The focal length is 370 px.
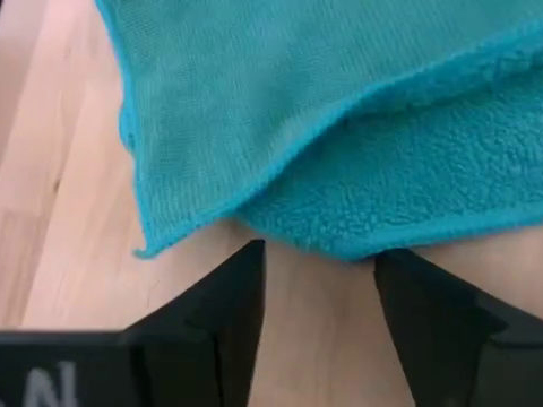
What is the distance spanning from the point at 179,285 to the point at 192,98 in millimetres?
70

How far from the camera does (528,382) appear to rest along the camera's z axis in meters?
0.04

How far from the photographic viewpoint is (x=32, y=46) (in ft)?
0.67

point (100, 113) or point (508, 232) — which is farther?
point (100, 113)

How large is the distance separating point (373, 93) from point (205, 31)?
7.6 centimetres

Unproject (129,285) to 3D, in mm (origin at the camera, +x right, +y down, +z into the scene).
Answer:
(-56, 32, 146)

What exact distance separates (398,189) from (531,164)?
0.04 meters

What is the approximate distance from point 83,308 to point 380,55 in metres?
0.15

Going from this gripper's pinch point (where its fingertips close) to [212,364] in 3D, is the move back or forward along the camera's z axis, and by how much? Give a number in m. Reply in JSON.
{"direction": "back", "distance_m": 0.047}

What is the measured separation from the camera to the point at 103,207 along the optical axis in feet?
0.52

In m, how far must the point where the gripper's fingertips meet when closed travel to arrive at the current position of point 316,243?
0.008

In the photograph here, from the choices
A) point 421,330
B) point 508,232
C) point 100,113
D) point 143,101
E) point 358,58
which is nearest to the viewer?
point 421,330

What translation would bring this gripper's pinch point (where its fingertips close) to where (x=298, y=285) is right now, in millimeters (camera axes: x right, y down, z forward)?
(-7, 8, 10)

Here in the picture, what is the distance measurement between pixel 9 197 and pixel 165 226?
0.11 metres

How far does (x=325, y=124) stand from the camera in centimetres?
11.5

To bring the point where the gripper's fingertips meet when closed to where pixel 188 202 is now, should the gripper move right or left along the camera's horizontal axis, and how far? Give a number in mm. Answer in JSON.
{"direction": "left", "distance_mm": 43}

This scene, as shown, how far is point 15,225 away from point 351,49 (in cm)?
17.3

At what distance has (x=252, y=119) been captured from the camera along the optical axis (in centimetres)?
12.8

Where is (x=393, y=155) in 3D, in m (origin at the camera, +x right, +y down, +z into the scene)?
(0.037, -0.015, 0.110)

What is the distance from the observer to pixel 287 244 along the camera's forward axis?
0.402 feet

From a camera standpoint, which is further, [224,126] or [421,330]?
[224,126]

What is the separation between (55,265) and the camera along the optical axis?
16.4 cm

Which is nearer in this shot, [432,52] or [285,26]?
[432,52]

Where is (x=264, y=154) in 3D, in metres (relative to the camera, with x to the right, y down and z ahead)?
(-0.002, -0.016, 0.122)

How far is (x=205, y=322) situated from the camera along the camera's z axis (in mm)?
62

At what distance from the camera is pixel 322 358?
0.11 metres

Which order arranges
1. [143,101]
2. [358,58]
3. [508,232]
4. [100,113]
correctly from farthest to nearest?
[100,113] → [143,101] → [358,58] → [508,232]
